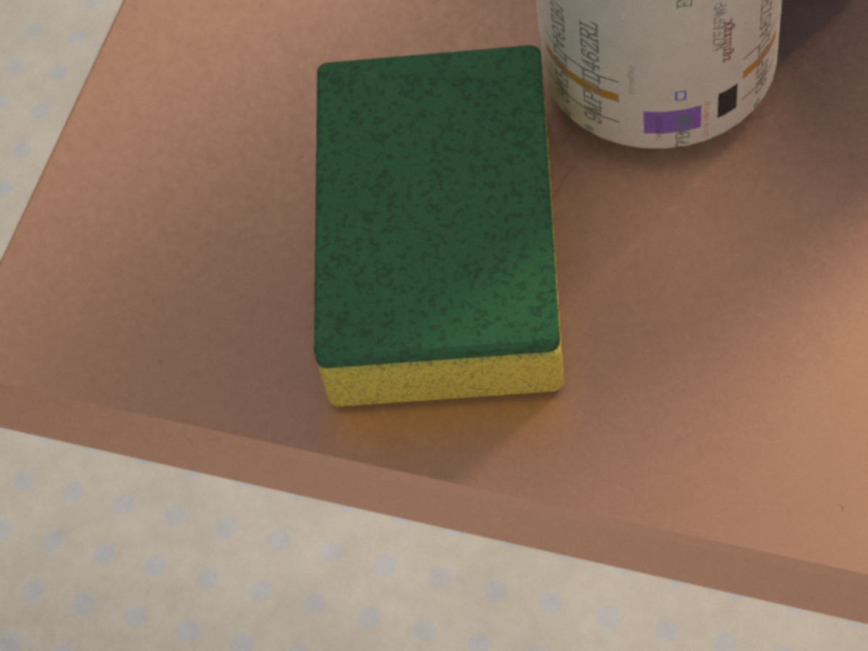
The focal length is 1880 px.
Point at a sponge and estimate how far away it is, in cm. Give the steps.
Position in the image: (435, 228)
Opposite edges: (315, 233), (553, 217)
Size in the image = sqrt((553 - 315)^2 + (233 - 217)^2) = 239 px
True size: about 6.7 cm
Depth = focal length * true size / size in the image = 1880 * 6.7 / 239 = 52.7 cm
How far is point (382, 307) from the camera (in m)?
0.51
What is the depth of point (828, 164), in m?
0.56
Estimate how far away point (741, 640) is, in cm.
139.7
